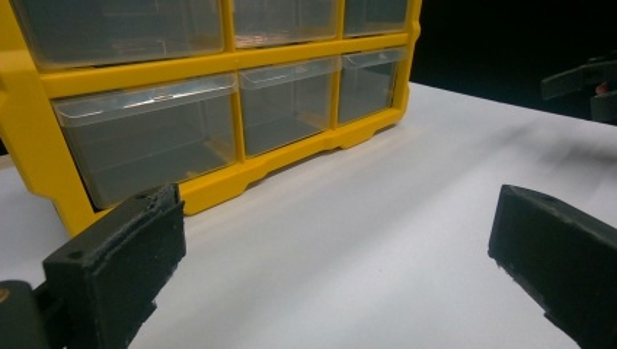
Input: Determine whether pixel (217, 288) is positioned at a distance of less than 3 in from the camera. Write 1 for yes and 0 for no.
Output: 0
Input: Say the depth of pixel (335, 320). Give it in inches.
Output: That's 7.3 in.
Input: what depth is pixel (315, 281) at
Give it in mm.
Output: About 209 mm.
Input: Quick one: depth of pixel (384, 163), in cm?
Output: Looks like 35.0 cm.
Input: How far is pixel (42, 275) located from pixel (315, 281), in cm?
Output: Roughly 17.9 cm in a straight line.
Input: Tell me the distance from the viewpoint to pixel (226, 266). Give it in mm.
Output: Pixel (226, 266) sits about 217 mm away.
